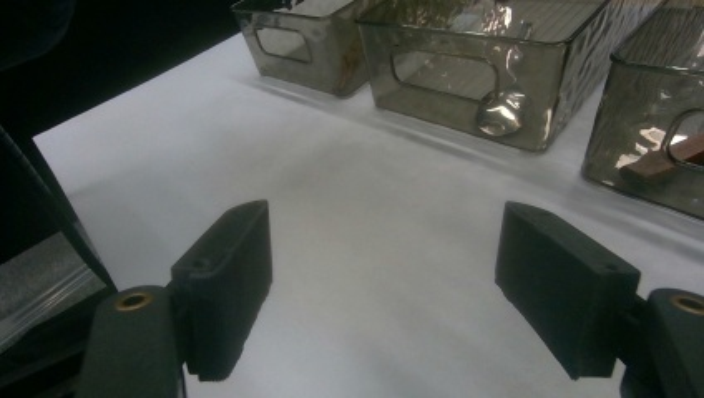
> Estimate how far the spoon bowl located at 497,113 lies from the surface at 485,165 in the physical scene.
Roughly 3.4 cm.
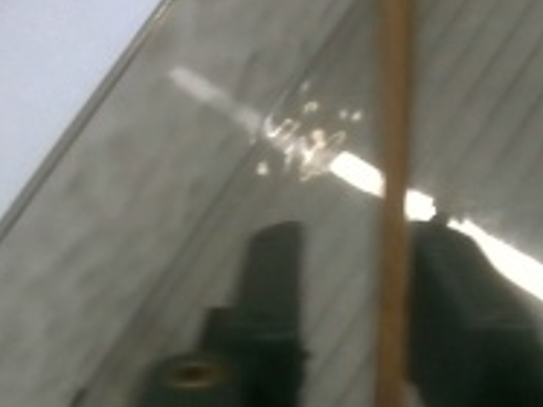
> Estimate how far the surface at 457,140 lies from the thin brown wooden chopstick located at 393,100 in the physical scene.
Roughly 2.6 cm.
